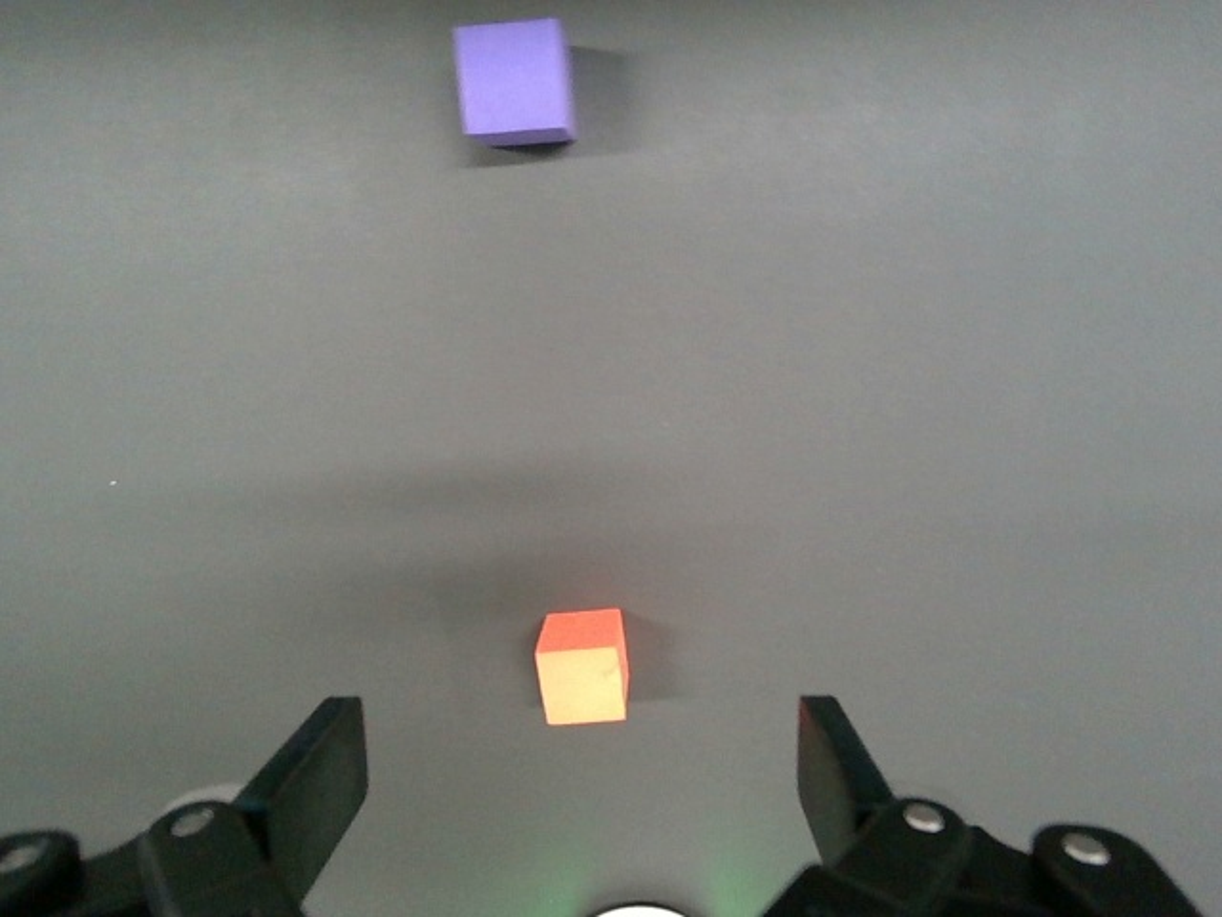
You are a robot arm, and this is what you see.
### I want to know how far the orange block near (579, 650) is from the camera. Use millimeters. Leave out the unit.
543

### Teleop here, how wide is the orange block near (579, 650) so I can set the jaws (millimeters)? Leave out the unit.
66

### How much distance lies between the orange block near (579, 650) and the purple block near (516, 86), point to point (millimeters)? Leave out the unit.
379

